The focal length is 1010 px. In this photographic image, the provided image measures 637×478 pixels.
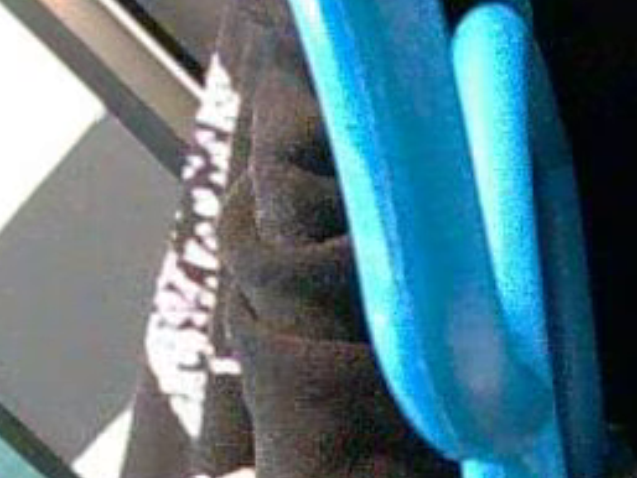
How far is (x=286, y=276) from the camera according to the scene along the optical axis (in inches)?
3.72

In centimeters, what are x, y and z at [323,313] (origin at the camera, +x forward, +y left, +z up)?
(9.5, -0.1, -0.7)

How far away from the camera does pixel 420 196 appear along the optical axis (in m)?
0.056

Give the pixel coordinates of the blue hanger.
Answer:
(373, 142)

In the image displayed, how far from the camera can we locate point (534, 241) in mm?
66

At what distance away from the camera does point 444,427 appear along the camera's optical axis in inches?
2.28

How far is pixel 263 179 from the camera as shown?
9.5 centimetres

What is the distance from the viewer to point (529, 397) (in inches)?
2.30

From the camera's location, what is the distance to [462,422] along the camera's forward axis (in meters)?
0.058

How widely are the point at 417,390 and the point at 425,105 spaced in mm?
16

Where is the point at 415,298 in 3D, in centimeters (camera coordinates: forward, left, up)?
(5.6, -0.6, -0.3)

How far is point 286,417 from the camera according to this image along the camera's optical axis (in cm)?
9.5
